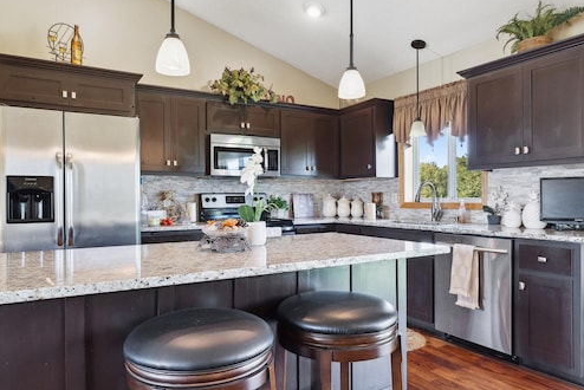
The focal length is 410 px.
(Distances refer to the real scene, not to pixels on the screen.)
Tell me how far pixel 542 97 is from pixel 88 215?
3387 mm

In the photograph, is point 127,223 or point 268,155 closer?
point 127,223

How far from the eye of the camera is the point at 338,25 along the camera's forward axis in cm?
393

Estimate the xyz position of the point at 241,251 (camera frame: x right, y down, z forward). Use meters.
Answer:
(-0.22, 0.25, 1.80)

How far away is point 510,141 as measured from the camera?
3.12 m

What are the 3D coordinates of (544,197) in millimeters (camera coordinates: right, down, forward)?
(1888, 23, 3120)

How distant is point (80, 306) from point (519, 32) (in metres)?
3.34

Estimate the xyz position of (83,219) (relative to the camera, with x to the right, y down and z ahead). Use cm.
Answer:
(-156, 18, 303)

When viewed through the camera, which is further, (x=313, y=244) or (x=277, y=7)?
(x=277, y=7)

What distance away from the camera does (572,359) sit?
8.29 ft

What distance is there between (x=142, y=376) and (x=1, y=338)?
495 millimetres

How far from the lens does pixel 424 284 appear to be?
350 cm

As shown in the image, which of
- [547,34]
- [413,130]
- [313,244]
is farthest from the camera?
[413,130]

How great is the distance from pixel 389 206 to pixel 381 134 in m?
0.81

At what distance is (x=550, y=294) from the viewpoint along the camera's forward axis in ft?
8.64

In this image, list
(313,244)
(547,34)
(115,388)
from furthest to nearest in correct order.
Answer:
(547,34) → (313,244) → (115,388)

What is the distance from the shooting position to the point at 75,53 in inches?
131

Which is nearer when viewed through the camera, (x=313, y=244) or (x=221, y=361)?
(x=221, y=361)

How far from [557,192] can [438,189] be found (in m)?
1.22

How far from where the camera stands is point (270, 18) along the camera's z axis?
4.07 meters

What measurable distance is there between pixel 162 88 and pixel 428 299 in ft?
10.0

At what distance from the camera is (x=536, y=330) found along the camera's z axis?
2.71m

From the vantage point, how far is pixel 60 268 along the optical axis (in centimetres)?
141
